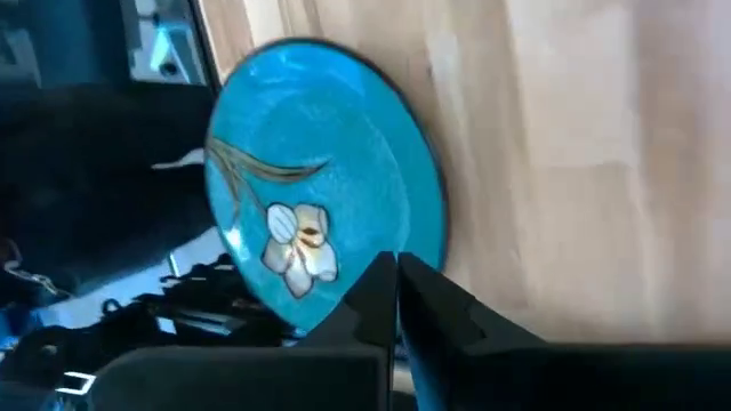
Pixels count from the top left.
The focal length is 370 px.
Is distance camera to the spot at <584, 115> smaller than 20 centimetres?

yes

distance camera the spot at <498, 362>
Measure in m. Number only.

0.046

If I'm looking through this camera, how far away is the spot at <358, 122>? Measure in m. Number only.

0.224

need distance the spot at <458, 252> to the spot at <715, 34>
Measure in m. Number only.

0.142

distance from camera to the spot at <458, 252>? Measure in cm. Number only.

21.8

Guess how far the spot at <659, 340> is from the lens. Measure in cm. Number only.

17.0

